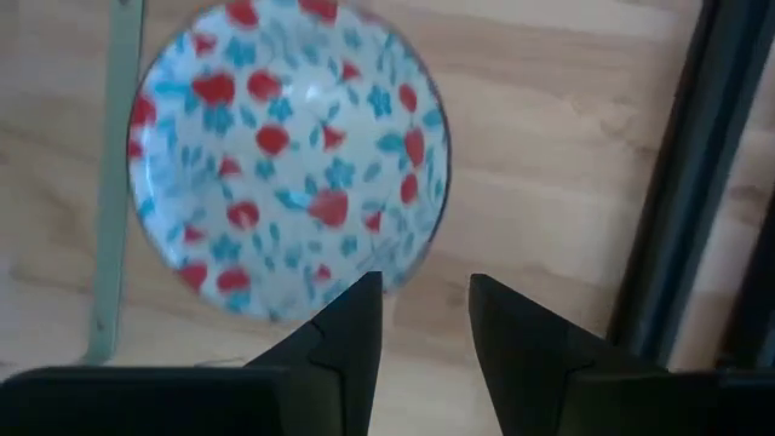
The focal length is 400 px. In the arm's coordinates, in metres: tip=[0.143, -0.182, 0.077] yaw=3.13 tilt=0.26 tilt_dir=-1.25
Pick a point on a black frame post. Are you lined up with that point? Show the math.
Black frame post: at (690, 182)
Spot straight below the gripper: (423, 237)
Error right in the image ≈ 0.116 m
Error up in the image ≈ 0.029 m
Image right, in the arm's axes = (cos(yaw), sin(yaw)) = (cos(3.13), sin(3.13)) = (-1.000, 0.012)
Image up, in the arm's axes = (-sin(yaw), cos(yaw)) = (-0.012, -1.000)
Move = error right × image right + error up × image up = 0.116 × (-1.000, 0.012) + 0.029 × (-0.012, -1.000) = (-0.116, -0.028) m
Target = tip + move = (0.143, -0.182) + (-0.116, -0.028) = (0.027, -0.210) m
Length of the move = √((-0.116)² + (-0.028)²) = 0.119 m
Lined up (within 0.02 m)? 0.119 ≥ 0.02, so no
